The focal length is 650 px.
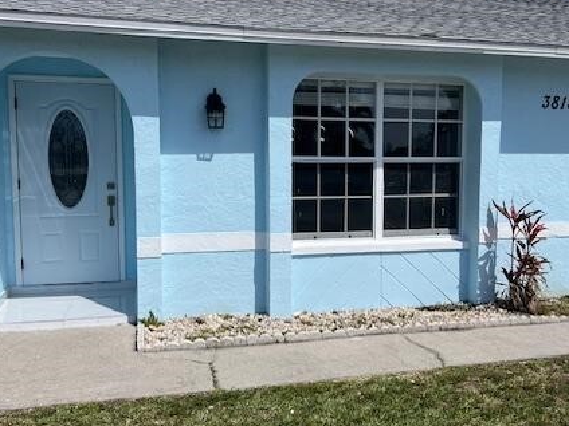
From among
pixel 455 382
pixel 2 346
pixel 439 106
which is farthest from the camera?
pixel 439 106

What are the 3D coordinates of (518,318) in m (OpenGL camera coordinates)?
(2.62, -1.18, -7.13)

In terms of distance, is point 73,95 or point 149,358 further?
point 73,95

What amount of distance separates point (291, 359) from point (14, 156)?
4223 millimetres

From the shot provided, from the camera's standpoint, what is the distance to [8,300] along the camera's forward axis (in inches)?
301

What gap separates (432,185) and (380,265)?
1191 mm

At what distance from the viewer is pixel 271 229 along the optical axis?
7.07 metres

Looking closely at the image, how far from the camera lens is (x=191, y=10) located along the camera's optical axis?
6.98 meters

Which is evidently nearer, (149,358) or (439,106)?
(149,358)

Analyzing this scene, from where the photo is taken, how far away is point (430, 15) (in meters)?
8.00

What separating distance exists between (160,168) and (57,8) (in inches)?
69.5

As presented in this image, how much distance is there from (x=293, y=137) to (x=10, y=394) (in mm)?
3802

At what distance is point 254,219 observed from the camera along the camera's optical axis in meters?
7.19

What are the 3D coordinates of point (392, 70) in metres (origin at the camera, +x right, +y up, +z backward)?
(1.20, 1.59, -7.21)

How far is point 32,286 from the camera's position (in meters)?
8.03

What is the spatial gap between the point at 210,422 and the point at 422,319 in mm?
3283

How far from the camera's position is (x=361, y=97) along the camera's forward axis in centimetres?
742

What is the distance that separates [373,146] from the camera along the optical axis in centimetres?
750

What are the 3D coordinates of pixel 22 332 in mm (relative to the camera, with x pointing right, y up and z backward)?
(-2588, -1191, -6691)

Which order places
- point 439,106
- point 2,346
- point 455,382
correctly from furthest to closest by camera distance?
point 439,106, point 2,346, point 455,382

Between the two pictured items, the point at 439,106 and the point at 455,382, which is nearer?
the point at 455,382

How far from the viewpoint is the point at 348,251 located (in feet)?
24.2

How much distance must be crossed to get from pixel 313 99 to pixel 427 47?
4.48 feet
